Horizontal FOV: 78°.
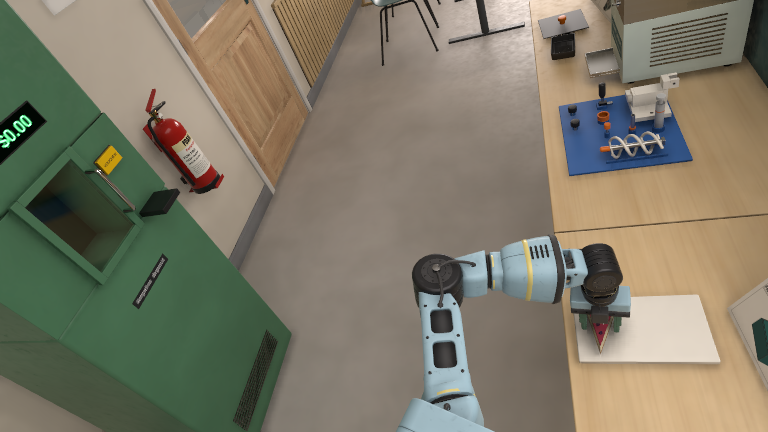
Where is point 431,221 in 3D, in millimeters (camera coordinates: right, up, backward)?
(253, -29, -2522)

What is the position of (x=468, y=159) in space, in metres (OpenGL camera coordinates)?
(0.496, 0.331, -2.777)

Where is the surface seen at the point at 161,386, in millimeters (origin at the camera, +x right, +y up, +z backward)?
(-718, -550, -1528)

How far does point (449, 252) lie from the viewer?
7.658ft

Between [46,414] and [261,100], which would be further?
[261,100]

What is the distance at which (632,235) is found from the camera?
1.206 meters

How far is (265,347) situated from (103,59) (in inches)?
56.42

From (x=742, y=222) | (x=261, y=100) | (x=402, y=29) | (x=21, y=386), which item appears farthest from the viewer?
(x=402, y=29)

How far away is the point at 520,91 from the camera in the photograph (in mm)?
3082

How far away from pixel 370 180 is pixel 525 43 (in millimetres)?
1629

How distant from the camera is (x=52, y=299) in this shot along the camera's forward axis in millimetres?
1231

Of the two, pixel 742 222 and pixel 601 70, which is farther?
pixel 601 70

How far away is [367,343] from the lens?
2.121m

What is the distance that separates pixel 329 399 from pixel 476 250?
95.5 cm

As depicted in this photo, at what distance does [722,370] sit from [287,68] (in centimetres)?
327.2

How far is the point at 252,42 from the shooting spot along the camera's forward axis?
3.158 m

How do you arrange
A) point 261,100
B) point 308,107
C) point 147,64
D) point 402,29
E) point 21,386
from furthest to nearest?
1. point 402,29
2. point 308,107
3. point 261,100
4. point 147,64
5. point 21,386

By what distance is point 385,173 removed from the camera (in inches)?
115.64

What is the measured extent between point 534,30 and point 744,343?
61.37 inches

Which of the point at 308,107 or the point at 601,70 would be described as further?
the point at 308,107

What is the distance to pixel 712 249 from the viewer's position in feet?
3.644

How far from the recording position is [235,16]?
300.1 centimetres

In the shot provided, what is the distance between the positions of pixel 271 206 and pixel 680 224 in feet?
7.887
